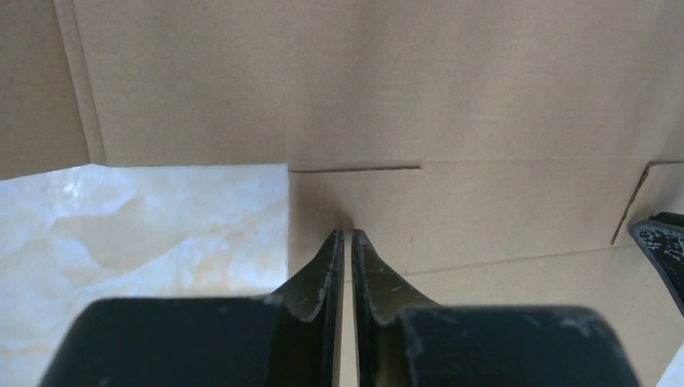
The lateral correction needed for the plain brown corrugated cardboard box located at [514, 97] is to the right.
